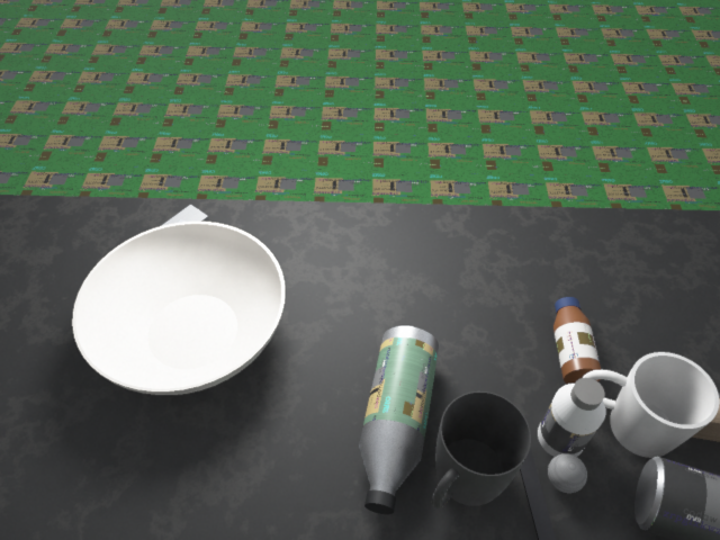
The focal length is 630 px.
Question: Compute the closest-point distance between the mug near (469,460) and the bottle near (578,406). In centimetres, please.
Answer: 4.5

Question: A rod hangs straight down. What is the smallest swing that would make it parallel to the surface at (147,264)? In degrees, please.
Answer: 42

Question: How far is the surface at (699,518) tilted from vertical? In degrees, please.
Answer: 51

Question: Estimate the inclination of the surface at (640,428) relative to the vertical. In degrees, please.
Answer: 4

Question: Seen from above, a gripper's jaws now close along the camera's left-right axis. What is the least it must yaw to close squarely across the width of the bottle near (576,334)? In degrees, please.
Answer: 1

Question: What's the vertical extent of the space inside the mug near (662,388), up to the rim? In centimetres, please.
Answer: 9.0

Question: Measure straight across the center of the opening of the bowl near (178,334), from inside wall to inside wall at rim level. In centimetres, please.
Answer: 23.9

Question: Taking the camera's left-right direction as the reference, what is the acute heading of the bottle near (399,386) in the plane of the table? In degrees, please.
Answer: 78

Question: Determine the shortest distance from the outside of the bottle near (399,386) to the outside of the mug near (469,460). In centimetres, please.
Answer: 1.4

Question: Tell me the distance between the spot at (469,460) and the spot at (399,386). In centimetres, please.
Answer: 11.6

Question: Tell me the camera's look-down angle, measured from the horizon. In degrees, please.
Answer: 51

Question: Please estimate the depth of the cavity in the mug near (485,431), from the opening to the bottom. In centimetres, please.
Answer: 10.0

